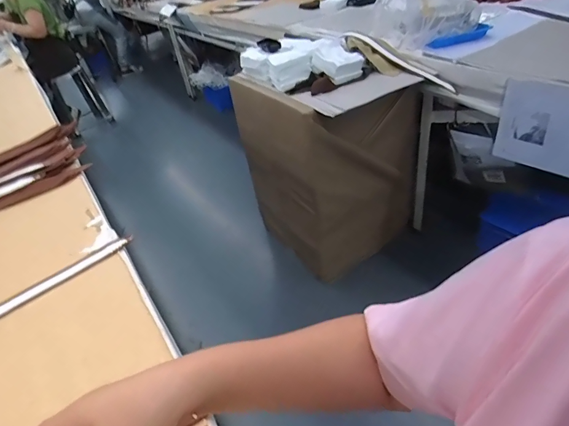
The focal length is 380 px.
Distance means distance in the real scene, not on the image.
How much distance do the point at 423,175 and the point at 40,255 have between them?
48.69 inches

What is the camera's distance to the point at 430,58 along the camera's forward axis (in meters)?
1.130

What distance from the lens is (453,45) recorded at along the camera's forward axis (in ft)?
3.893

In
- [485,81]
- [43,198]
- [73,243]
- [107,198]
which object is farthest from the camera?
[107,198]

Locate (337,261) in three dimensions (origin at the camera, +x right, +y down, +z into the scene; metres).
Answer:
(0.206, 0.192, 1.474)

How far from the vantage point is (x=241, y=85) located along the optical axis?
50.36 inches

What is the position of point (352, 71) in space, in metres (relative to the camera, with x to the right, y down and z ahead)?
(0.202, -0.422, 1.116)

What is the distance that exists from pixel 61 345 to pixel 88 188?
1.440 feet

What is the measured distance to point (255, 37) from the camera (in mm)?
1974

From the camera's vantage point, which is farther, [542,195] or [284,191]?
[284,191]

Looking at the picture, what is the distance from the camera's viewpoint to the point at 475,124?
3.716ft

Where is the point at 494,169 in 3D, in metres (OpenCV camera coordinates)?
(0.628, -0.131, 1.122)

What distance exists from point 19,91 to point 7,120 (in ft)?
0.918

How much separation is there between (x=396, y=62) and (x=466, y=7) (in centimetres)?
28.0

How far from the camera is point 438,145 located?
1302 mm

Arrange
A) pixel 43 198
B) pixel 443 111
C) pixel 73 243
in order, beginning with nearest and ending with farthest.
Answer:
pixel 73 243 < pixel 43 198 < pixel 443 111

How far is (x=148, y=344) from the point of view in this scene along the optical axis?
0.487 meters

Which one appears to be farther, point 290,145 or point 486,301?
point 290,145

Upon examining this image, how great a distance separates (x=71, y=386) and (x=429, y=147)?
1.253m

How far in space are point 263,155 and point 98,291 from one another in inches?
34.19

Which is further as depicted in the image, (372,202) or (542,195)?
(372,202)

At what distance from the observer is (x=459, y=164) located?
1.196m

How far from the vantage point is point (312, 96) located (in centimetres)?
107.6
